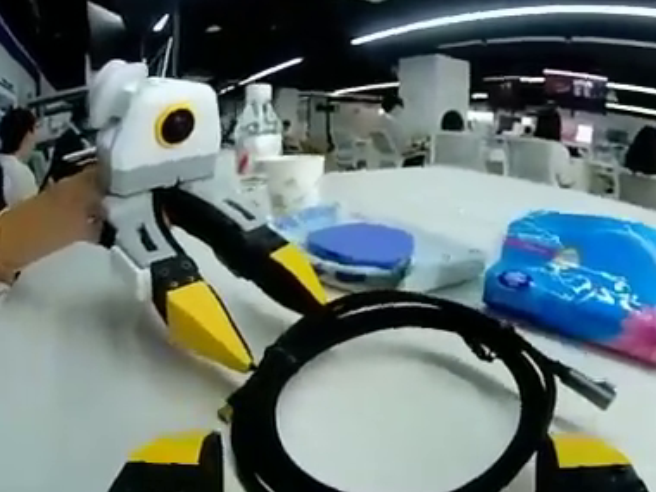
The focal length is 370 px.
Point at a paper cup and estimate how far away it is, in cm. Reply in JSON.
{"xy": [294, 175], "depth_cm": 38.1}
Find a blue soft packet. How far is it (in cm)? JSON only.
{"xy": [589, 278], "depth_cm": 20.2}
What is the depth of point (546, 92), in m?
2.75
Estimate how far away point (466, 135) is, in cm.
300.6
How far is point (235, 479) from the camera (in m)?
0.11
